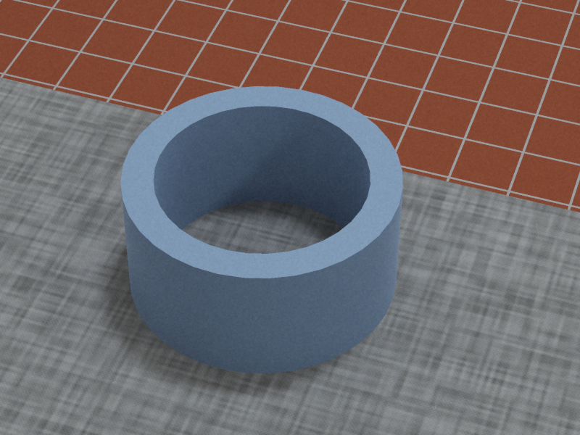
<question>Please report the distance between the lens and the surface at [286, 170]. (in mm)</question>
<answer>622 mm</answer>
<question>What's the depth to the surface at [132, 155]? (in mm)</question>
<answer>582 mm</answer>
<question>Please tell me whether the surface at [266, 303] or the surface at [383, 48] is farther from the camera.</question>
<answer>The surface at [383, 48]</answer>
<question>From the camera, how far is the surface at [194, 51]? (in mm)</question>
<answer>1671 mm</answer>
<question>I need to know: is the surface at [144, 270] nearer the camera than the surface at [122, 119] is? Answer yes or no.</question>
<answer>Yes</answer>
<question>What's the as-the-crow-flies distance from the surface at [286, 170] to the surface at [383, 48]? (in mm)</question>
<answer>1068 mm</answer>
